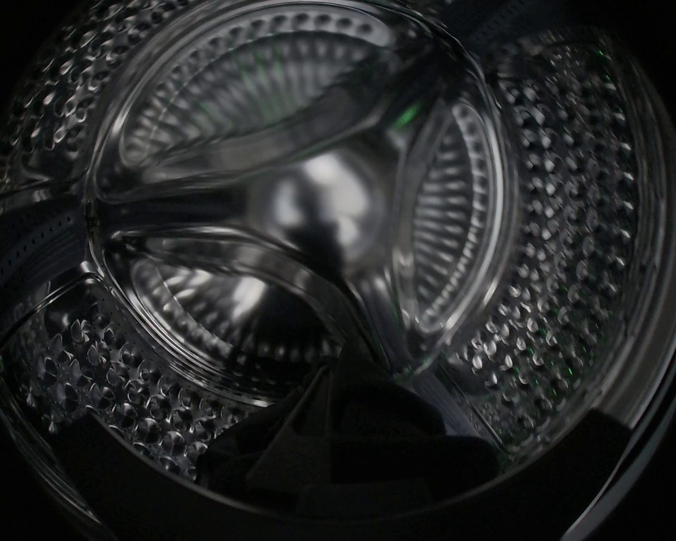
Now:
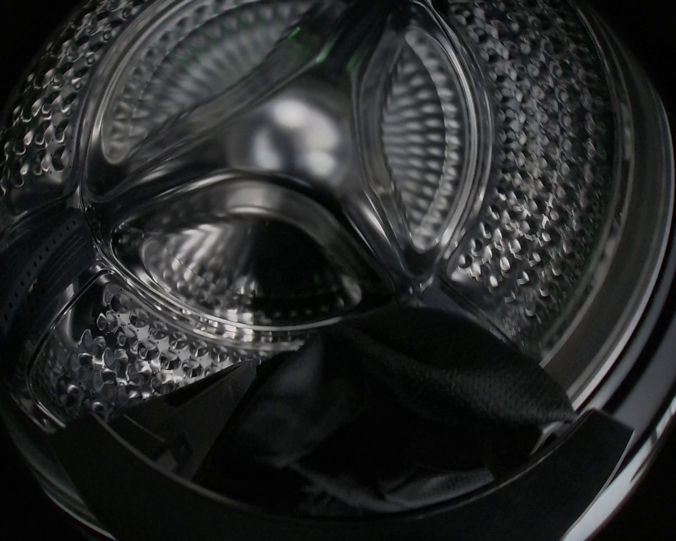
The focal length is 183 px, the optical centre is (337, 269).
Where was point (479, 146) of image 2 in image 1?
[500, 233]
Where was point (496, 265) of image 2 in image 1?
[498, 362]
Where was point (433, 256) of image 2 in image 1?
[435, 340]
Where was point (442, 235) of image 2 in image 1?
[448, 320]
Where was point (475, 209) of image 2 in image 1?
[486, 298]
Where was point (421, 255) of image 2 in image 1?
[423, 338]
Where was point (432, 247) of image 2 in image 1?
[436, 330]
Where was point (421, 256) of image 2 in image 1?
[424, 338]
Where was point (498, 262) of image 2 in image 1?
[501, 359]
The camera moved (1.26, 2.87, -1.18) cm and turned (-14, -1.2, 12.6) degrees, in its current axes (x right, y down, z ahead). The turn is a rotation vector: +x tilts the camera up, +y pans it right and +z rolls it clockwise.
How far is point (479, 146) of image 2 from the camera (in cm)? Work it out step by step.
Same point in image 1: (500, 233)
Lens distortion: too large to triangulate
Estimated depth ≈ 18.7 cm
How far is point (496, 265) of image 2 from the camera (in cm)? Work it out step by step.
Same point in image 1: (498, 362)
Lens distortion: too large to triangulate
Estimated depth ≈ 19.0 cm
